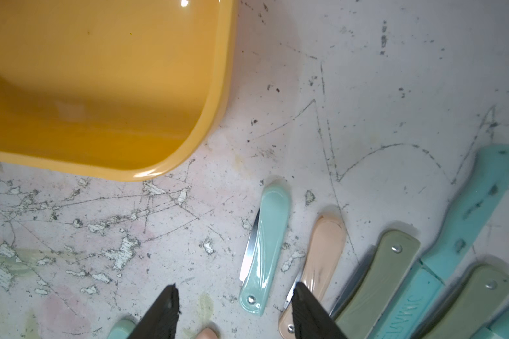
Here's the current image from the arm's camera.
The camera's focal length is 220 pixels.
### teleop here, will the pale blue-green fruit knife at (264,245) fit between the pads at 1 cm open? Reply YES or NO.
NO

